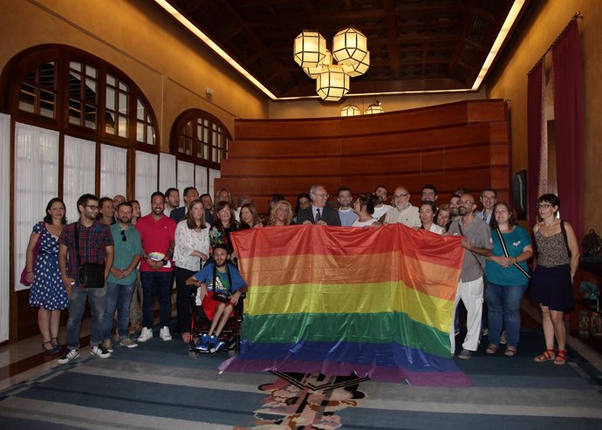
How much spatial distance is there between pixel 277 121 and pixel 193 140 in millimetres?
1868

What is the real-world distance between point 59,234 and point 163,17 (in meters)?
5.17

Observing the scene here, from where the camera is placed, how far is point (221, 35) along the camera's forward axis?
952 centimetres

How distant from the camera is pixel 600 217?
513 centimetres

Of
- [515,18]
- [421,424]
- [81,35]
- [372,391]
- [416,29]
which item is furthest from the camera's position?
[416,29]

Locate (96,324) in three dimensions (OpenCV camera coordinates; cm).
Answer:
(-192, 103, 449)

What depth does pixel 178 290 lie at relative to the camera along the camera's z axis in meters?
5.10

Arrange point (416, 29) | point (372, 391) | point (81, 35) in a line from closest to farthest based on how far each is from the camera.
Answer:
point (372, 391) < point (81, 35) < point (416, 29)

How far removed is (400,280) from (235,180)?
5386 mm

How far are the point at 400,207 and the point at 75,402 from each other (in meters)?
3.53

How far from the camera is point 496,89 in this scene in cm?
1109

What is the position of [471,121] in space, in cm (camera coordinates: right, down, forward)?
(269, -147, 753)

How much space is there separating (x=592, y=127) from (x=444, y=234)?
251 centimetres

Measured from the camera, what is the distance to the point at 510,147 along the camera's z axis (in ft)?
30.9

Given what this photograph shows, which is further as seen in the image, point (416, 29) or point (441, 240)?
point (416, 29)

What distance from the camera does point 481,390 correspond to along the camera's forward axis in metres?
3.52

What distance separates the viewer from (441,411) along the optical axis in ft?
10.3

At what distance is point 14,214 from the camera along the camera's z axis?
5.18 metres

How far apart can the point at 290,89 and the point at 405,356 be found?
11340 mm

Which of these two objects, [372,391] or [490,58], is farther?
[490,58]

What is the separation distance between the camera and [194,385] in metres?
3.66

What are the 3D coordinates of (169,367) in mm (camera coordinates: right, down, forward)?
(-1130, 1313, 4105)

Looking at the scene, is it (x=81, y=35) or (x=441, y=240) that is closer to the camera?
(x=441, y=240)
